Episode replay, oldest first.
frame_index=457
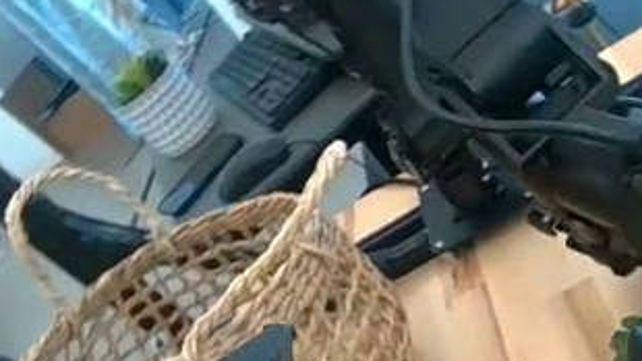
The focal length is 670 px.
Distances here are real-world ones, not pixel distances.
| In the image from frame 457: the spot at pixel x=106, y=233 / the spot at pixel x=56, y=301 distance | 3.7 inches |
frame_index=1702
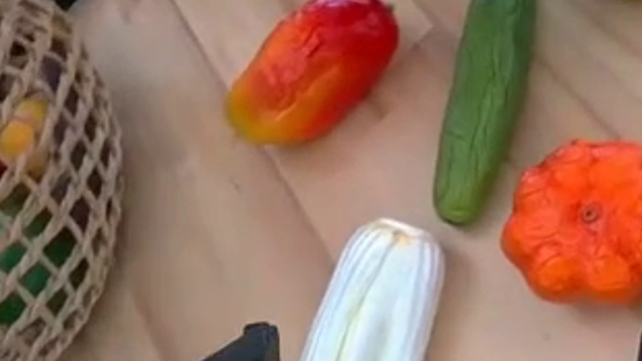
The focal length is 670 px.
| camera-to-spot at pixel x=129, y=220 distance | 19.9 inches |
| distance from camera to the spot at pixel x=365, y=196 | 15.6 inches |
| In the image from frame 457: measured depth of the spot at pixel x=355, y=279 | 20.7 inches |
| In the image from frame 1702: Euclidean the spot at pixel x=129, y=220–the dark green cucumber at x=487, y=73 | 11.3 inches |
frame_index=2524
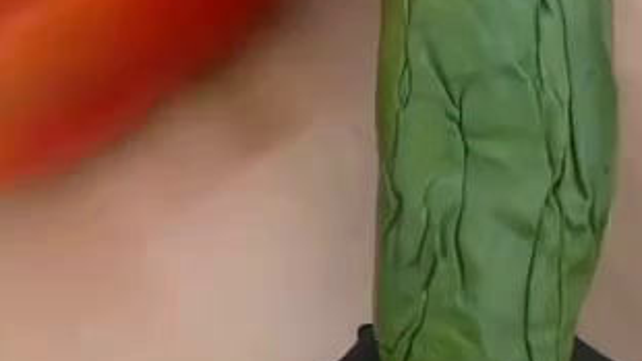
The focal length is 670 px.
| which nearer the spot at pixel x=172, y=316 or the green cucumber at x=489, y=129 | the green cucumber at x=489, y=129 |
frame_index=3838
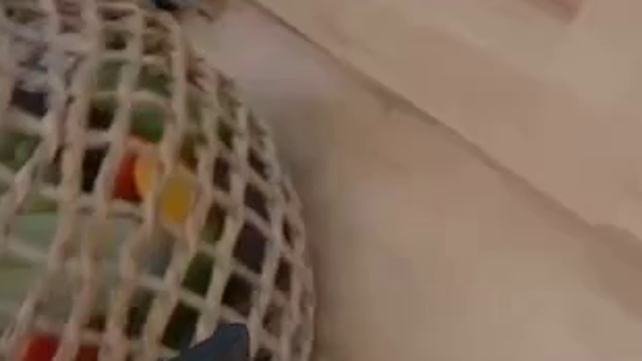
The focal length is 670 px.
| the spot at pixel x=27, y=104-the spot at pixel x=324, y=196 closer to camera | the spot at pixel x=27, y=104 |
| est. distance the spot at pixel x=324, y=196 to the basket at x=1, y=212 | 6.7 inches |
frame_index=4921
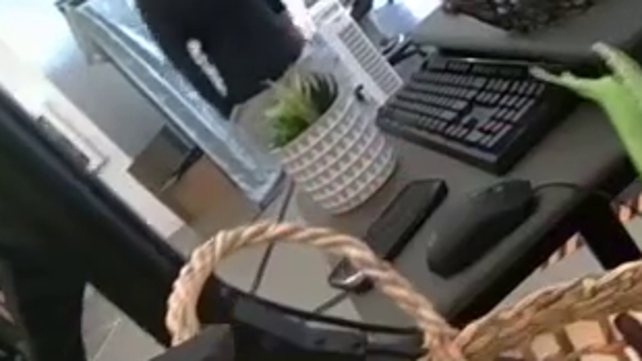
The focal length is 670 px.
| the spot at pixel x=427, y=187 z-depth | 30.5 inches |
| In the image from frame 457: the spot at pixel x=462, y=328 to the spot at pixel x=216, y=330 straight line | 10.3 inches |
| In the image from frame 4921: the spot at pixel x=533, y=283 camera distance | 23.1 inches |
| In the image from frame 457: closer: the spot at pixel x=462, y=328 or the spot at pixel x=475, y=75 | the spot at pixel x=475, y=75 |
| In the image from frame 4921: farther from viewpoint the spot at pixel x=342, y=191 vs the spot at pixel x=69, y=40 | the spot at pixel x=69, y=40 |
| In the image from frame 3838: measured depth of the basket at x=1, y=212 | 10.6 inches |
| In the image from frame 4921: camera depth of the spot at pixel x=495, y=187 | 25.8 inches |
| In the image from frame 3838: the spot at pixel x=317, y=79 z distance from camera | 16.3 inches |
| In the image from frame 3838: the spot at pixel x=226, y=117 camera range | 13.9 inches |
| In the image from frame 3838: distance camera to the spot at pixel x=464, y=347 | 11.7 inches |
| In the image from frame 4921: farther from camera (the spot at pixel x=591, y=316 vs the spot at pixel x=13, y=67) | the spot at pixel x=13, y=67 |
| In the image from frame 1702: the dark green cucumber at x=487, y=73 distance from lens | 13.6 inches |
